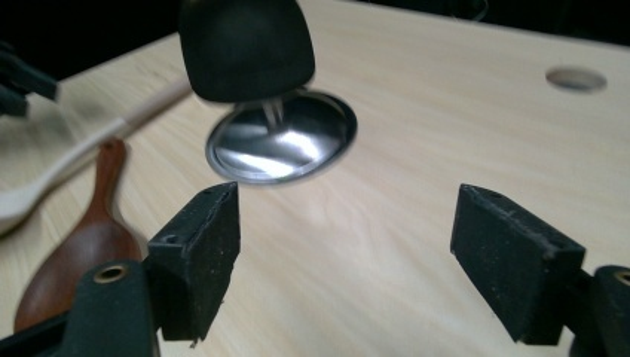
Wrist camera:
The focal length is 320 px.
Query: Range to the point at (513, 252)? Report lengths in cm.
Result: 7.3 centimeters
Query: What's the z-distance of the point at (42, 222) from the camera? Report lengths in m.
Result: 0.272 meters
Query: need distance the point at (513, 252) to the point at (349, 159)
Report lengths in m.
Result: 0.209 meters
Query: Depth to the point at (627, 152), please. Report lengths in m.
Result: 0.243 meters
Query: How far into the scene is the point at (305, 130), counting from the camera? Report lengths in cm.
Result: 30.3 centimeters
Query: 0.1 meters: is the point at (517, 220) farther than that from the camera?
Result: no
